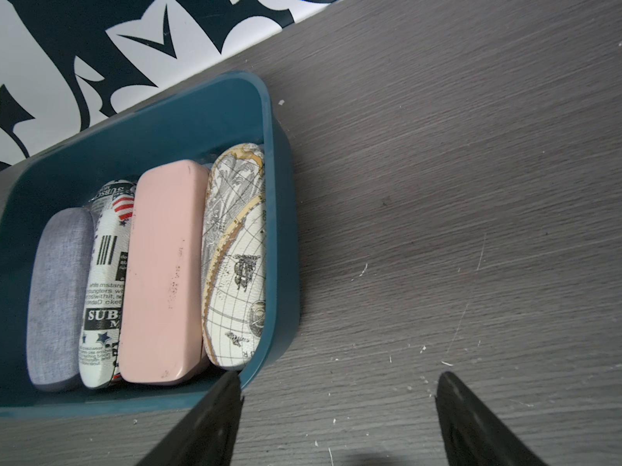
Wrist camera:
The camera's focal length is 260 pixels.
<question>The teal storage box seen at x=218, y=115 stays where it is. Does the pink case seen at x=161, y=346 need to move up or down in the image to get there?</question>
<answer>up</answer>
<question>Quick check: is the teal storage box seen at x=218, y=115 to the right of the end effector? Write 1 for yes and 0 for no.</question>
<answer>0</answer>
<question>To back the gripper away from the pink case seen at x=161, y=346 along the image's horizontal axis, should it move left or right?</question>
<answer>right</answer>
